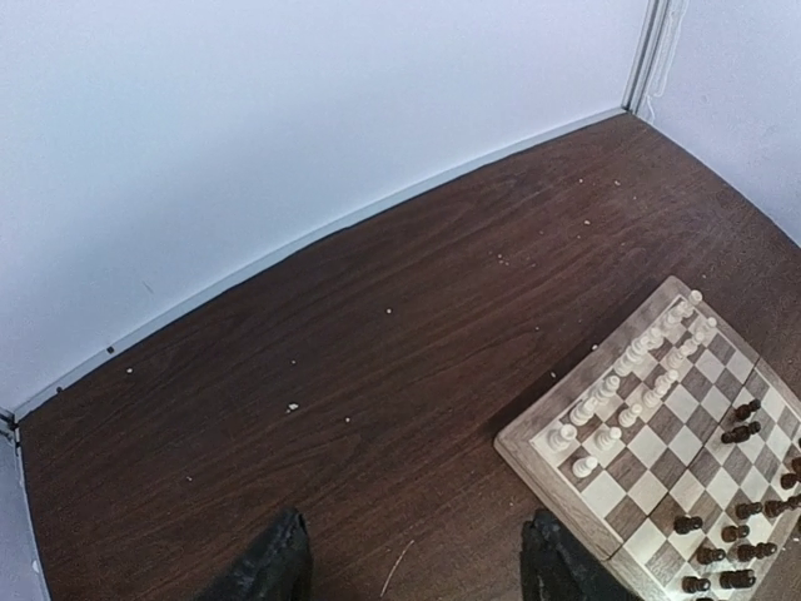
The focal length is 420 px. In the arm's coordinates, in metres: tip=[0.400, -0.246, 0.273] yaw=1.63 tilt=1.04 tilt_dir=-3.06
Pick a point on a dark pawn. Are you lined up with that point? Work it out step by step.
Dark pawn: pixel (685, 525)
Spot straight below the gripper: (427, 562)
Gap right in the image ≈ 0.219 m
Gap up in the image ≈ 0.004 m
Image right, in the arm's axes = (cos(yaw), sin(yaw)) = (cos(1.63), sin(1.63)) = (-0.059, 0.998)
Image up, in the arm's axes = (-sin(yaw), cos(yaw)) = (-0.998, -0.059)
Move = gap right * image right + gap up * image up = 0.219 * (-0.059, 0.998) + 0.004 * (-0.998, -0.059) = (-0.017, 0.218) m
New position = tip + move = (0.400, -0.246) + (-0.017, 0.218) = (0.383, -0.028) m
Length of the move = sqrt((-0.017)^2 + 0.218^2) = 0.219 m
Lined up (within 0.02 m)? 0.219 >= 0.02, so no
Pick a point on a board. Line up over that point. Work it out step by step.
Board: pixel (671, 468)
Spot straight below the gripper: (427, 562)
Gap right in the image ≈ 0.218 m
Gap up in the image ≈ 0.057 m
Image right, in the arm's axes = (cos(yaw), sin(yaw)) = (cos(1.63), sin(1.63)) = (-0.059, 0.998)
Image up, in the arm's axes = (-sin(yaw), cos(yaw)) = (-0.998, -0.059)
Move = gap right * image right + gap up * image up = 0.218 * (-0.059, 0.998) + 0.057 * (-0.998, -0.059) = (-0.070, 0.214) m
New position = tip + move = (0.400, -0.246) + (-0.070, 0.214) = (0.330, -0.032) m
Length of the move = sqrt((-0.070)^2 + 0.214^2) = 0.225 m
Lined up already (within 0.02 m)? 0.225 >= 0.02, so no
